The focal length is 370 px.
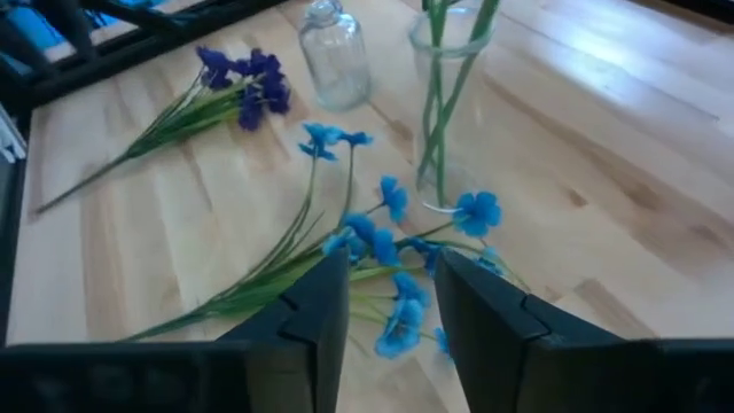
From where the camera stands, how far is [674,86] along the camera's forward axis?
1.102 ft

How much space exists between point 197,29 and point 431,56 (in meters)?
0.474

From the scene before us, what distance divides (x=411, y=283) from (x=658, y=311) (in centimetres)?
15.4

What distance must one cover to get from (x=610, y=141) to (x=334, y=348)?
12.86 inches

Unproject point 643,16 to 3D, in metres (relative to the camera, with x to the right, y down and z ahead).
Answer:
(0.303, -0.204, 0.402)

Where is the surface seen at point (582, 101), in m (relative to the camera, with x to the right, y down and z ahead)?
(0.202, -0.095, 0.345)

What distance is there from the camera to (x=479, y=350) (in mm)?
75

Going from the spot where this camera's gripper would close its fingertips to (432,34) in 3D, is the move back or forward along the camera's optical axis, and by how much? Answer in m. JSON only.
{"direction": "forward", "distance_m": 0.098}

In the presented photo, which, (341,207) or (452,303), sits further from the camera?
(341,207)

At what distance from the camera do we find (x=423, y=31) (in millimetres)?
211

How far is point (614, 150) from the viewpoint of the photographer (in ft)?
1.006

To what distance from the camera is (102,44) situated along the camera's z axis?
0.548 meters

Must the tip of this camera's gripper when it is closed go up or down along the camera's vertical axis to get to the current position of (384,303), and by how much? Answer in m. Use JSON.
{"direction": "down", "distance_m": 0.051}

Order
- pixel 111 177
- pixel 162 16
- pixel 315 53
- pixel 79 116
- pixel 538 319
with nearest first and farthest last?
1. pixel 538 319
2. pixel 315 53
3. pixel 111 177
4. pixel 79 116
5. pixel 162 16

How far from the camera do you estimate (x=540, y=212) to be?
285 millimetres

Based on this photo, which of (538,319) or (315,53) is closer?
(538,319)

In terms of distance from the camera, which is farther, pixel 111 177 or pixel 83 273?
pixel 111 177

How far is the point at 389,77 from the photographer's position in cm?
41.7

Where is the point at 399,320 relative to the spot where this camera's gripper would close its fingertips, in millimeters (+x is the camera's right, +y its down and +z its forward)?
(9, 48, 105)

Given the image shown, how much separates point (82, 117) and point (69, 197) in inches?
5.86

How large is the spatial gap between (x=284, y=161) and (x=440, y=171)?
0.158m

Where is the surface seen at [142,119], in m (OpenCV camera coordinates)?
(-0.271, -0.102, 0.450)

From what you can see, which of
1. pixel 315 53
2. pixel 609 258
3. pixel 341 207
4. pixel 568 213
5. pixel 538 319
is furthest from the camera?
pixel 315 53

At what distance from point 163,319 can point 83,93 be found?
412mm

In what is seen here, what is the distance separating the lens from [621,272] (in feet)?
0.812

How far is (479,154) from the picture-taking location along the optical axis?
329 millimetres

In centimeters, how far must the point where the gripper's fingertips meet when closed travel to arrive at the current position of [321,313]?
4.5
